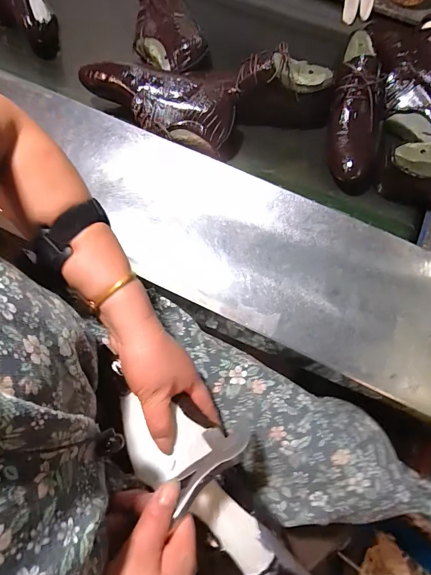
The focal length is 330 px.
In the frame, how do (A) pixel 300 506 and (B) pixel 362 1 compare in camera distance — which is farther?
(B) pixel 362 1

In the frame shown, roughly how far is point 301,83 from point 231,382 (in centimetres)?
48.4

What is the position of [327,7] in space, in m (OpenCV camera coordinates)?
(0.232, -0.580, 0.687)

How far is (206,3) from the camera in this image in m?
0.71

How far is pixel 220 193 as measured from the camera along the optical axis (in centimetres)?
50.9

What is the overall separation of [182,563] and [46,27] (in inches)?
32.45

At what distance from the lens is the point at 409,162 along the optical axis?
479 mm

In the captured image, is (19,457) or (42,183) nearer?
(19,457)

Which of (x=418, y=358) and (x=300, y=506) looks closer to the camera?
(x=300, y=506)

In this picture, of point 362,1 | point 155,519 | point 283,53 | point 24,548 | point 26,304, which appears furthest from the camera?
point 362,1

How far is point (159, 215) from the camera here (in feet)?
1.66

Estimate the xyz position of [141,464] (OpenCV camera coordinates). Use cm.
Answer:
(-6.9, 16.4, 30.8)

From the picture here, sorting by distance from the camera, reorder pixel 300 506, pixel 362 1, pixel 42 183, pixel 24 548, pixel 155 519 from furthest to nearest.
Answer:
1. pixel 362 1
2. pixel 300 506
3. pixel 42 183
4. pixel 155 519
5. pixel 24 548

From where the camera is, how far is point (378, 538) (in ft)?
2.55

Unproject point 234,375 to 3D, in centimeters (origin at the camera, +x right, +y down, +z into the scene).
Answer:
(2.2, 10.5, 39.5)

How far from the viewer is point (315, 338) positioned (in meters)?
0.46

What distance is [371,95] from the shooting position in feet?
1.71

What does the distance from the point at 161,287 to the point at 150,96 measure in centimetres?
31.4

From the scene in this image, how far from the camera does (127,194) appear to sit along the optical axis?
1.700ft

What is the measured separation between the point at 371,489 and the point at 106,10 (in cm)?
116.4

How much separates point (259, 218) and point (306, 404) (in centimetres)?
27.1

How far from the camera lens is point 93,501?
8.44 inches

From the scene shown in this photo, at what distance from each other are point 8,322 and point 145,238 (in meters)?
0.32
